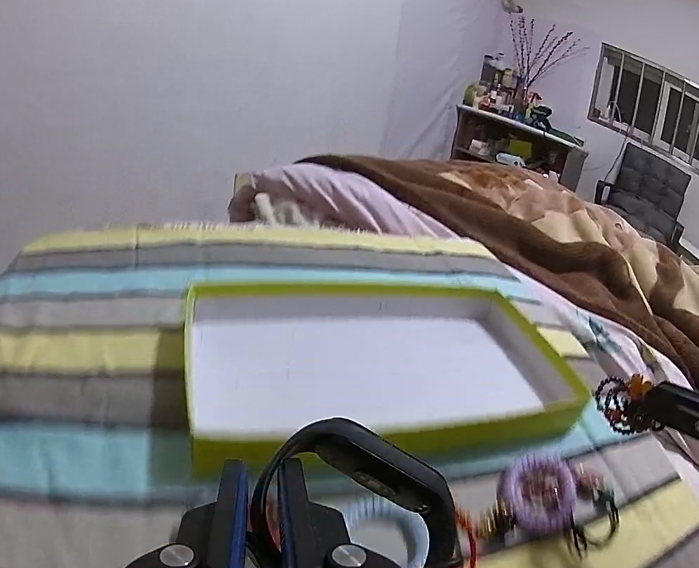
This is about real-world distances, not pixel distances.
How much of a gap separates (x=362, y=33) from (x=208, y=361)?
1.78m

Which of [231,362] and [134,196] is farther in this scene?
[134,196]

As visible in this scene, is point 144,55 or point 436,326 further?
point 144,55

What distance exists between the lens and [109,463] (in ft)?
0.62

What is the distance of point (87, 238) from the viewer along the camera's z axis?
0.41m

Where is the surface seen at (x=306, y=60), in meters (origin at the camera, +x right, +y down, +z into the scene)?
(-0.122, -0.865, 1.499)

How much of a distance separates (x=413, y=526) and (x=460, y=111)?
2.60 metres

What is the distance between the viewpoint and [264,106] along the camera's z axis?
1457 mm

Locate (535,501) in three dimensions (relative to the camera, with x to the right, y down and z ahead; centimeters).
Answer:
(12.4, 12.7, 22.8)

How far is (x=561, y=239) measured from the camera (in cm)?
80.1

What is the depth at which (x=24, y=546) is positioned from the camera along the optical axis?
0.13m

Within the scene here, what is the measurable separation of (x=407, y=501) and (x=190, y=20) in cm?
142.4

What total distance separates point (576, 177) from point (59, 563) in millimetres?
2811

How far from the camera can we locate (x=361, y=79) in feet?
5.74

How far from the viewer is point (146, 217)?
1.30 meters

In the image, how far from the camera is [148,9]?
0.99m

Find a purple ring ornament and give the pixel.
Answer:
(540, 493)

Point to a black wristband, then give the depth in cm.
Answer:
(369, 479), 12.6 cm

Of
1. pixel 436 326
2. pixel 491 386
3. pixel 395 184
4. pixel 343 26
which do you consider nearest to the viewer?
pixel 491 386
